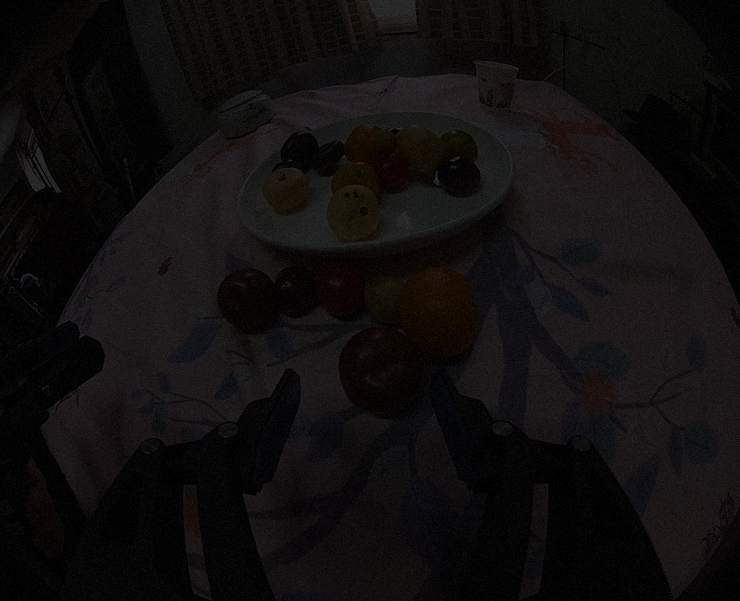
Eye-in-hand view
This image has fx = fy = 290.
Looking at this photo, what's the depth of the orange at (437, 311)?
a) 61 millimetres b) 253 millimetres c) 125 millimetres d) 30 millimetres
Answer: c)
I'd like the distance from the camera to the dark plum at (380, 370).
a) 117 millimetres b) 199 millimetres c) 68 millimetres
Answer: a)
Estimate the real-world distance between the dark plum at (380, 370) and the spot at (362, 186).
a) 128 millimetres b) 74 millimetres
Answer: a)
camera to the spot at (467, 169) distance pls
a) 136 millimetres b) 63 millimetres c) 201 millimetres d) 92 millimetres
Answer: c)
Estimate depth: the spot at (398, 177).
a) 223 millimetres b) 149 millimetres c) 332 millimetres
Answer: a)
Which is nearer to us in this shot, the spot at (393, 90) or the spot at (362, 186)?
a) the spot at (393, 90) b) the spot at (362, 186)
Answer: b)
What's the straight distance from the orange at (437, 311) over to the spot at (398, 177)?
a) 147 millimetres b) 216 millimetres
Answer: a)
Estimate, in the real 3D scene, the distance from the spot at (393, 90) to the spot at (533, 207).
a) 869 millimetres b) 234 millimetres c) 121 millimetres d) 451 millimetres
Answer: d)
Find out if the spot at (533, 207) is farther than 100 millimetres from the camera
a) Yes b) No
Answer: a)
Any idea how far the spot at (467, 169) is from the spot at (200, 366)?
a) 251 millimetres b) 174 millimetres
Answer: a)
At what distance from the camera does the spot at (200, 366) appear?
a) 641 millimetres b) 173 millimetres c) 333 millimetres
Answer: b)
